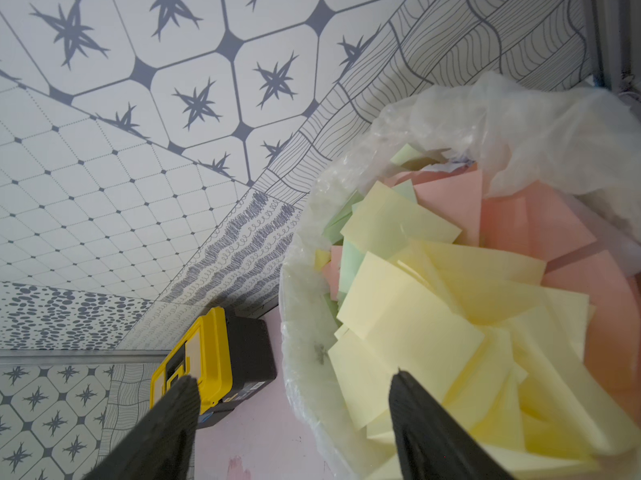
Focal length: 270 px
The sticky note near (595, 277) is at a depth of 128 mm.
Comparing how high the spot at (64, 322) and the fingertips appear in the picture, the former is higher.
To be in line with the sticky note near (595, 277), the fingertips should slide 143 mm right.
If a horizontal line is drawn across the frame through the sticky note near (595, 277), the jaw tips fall below it.
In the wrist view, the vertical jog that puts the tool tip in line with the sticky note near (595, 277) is 13 mm up.
